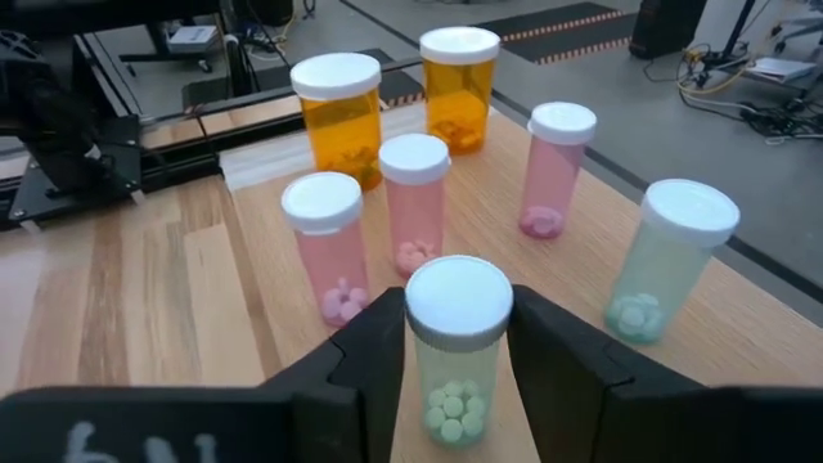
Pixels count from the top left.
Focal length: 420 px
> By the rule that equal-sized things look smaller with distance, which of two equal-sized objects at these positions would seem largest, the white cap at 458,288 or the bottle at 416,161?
The white cap
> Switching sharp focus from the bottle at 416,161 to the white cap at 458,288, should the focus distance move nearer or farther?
Nearer
